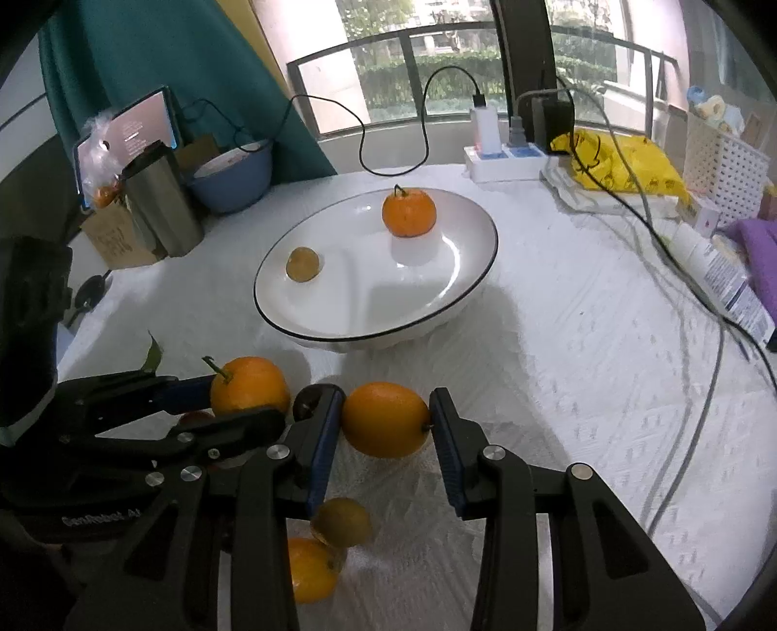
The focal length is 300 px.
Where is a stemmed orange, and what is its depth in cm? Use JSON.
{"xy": [409, 214], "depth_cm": 22.1}
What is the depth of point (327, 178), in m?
0.413
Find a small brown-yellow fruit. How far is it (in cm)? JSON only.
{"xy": [302, 263], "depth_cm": 21.9}
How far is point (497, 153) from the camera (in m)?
0.291
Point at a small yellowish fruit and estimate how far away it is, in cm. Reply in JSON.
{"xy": [343, 522], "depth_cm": 9.7}
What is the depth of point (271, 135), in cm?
37.4
